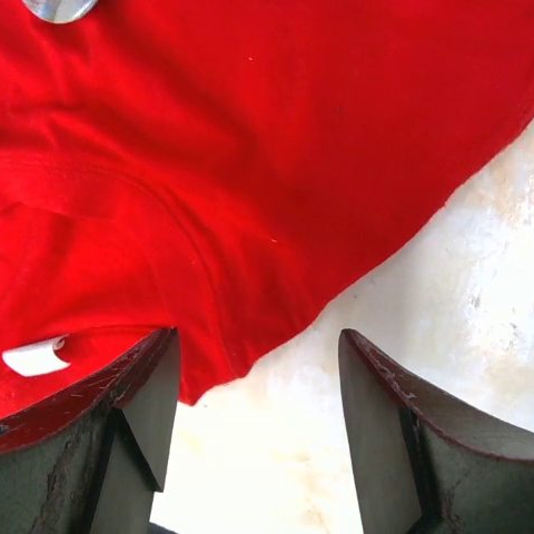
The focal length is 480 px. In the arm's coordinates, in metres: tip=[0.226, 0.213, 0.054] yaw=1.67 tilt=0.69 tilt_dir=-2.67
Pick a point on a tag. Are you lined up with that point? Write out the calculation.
Tag: pixel (35, 356)
Going straight down, the gripper lands at: (284, 302)
Gap right in the image ≈ -0.109 m
Gap up in the image ≈ -0.031 m
Image right, in the arm's axes = (cos(yaw), sin(yaw)) = (cos(1.67), sin(1.67)) = (-0.099, 0.995)
Image up, in the arm's axes = (-sin(yaw), cos(yaw)) = (-0.995, -0.099)
Move = gap right × image right + gap up × image up = -0.109 × (-0.099, 0.995) + (-0.031) × (-0.995, -0.099) = (0.042, -0.105) m
Target = tip + move = (0.226, 0.213) + (0.042, -0.105) = (0.268, 0.108) m
Length of the move = √(0.042² + (-0.105)²) = 0.113 m
Lined up (within 0.02 m)? 0.113 ≥ 0.02, so no
